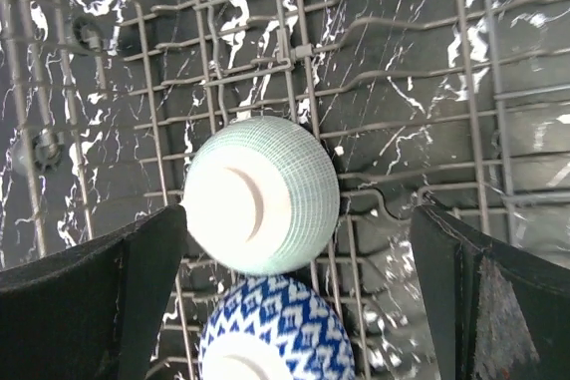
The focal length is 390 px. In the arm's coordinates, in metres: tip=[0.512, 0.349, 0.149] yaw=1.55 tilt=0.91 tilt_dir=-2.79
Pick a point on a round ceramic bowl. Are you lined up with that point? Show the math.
Round ceramic bowl: at (275, 345)
Going straight down, the gripper lands at: (379, 183)
Offset right in the image ≈ -0.049 m
Offset up in the image ≈ -0.097 m
Image right, in the arm's axes = (cos(yaw), sin(yaw)) = (cos(1.55), sin(1.55)) = (0.021, 1.000)
Image up, in the arm's axes = (-sin(yaw), cos(yaw)) = (-1.000, 0.021)
Move = offset right × image right + offset up × image up = -0.049 × (0.021, 1.000) + (-0.097) × (-1.000, 0.021) = (0.096, -0.051) m
Target = tip + move = (0.512, 0.349) + (0.096, -0.051) = (0.608, 0.298) m
Length of the move = √(0.096² + (-0.051)²) = 0.109 m
Lined up (within 0.02 m)? 0.109 ≥ 0.02, so no
